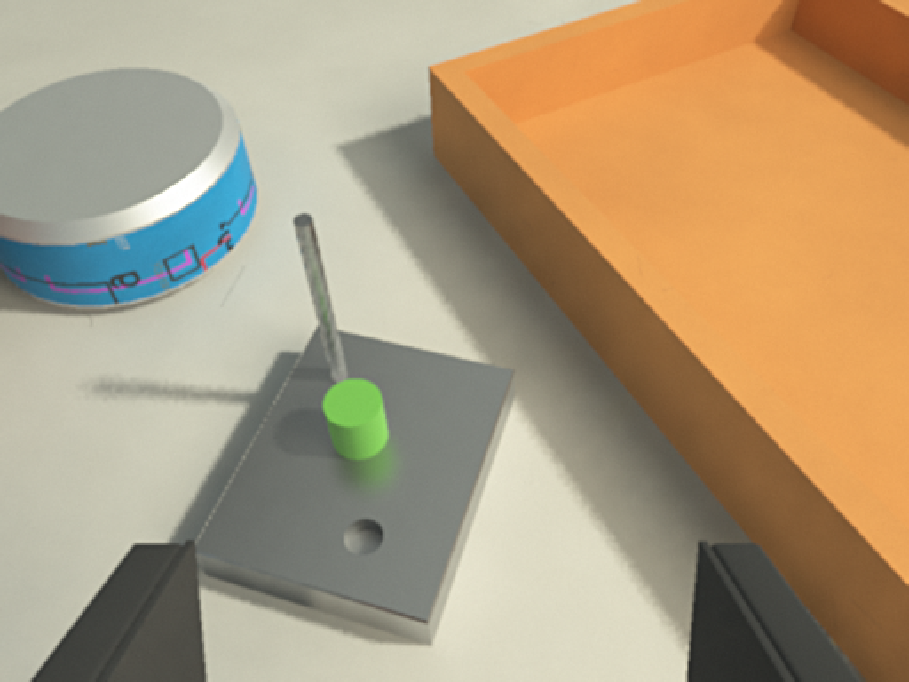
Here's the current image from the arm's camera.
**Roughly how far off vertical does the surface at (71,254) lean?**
0°

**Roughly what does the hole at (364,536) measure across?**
9 mm

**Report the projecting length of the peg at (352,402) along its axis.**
14 mm

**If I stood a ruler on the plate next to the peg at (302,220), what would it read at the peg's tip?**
54 mm

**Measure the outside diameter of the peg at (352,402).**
14 mm

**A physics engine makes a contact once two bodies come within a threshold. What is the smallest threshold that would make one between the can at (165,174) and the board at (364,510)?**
50 mm

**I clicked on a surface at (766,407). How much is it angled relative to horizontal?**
0°

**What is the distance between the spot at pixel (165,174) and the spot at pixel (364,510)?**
118 mm

